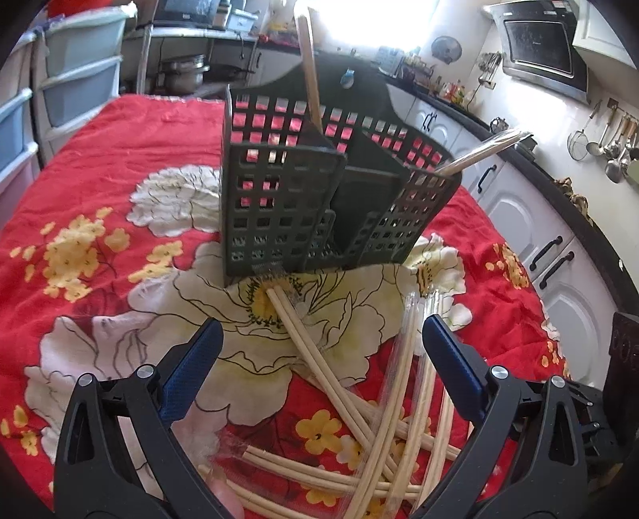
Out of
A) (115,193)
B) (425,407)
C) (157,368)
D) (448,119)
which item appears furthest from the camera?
(448,119)

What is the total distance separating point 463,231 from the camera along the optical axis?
324mm

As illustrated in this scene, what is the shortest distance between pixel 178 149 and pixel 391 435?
359 mm

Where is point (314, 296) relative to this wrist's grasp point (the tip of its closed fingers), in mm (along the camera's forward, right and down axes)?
(43, -3, -5)

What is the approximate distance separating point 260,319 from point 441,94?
228.6 centimetres

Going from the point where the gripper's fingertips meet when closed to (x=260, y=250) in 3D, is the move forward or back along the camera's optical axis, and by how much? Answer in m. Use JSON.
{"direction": "forward", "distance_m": 0.027}

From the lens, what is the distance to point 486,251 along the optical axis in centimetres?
30.7

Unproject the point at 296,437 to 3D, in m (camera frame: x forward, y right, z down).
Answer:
(0.110, -0.013, 0.102)

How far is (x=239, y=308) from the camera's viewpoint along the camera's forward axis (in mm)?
154

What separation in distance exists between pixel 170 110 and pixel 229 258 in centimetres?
39.5

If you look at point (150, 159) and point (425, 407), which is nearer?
point (425, 407)

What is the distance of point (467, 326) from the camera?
0.207 meters

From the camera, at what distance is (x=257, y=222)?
0.464ft

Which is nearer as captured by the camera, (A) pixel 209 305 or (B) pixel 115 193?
(A) pixel 209 305

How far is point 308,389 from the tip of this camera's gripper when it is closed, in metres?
0.047

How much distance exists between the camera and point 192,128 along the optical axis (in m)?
0.308

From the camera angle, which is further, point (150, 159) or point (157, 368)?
point (150, 159)

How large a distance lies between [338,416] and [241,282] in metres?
0.108

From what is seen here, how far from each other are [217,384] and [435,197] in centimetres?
20.2

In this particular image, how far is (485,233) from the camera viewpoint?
1.155ft

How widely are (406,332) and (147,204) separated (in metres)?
0.250

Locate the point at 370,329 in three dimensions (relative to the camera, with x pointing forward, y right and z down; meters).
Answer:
(0.172, 0.038, 0.054)

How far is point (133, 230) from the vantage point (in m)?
0.164

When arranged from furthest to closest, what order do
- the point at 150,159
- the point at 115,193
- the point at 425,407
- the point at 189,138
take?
the point at 189,138, the point at 150,159, the point at 115,193, the point at 425,407

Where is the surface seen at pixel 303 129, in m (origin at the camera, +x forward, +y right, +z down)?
(0.161, -0.011, -0.090)

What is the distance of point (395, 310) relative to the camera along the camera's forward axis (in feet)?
0.629

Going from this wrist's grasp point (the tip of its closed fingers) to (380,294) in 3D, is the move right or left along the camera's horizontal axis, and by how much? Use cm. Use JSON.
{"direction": "right", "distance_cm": 5.1}
